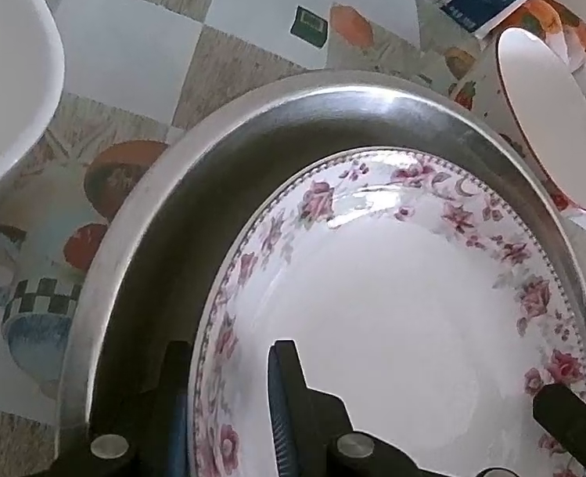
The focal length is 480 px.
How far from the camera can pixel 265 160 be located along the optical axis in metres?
0.135

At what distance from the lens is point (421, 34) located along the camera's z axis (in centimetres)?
29.1

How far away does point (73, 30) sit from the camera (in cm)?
17.6

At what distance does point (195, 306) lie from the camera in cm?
12.0

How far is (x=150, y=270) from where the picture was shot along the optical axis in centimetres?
11.1

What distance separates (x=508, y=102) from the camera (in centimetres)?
20.5

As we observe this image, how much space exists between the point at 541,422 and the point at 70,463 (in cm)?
18.0

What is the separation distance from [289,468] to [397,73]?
23.6cm

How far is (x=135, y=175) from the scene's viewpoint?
0.173 m

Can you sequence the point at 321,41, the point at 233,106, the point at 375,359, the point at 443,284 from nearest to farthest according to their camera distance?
the point at 233,106, the point at 375,359, the point at 443,284, the point at 321,41

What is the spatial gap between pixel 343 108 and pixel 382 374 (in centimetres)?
9.0

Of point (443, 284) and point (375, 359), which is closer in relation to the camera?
point (375, 359)

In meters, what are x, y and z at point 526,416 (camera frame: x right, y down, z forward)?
(0.102, 0.075, 0.178)

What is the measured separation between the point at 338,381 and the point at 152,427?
0.077 m

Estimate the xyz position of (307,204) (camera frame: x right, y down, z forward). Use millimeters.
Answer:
(4, -10, 142)

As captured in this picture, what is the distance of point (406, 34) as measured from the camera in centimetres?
28.3

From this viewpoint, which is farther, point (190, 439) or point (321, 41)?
point (321, 41)

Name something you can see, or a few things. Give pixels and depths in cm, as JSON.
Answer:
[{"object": "wide steel basin", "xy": [152, 243], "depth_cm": 10.9}]
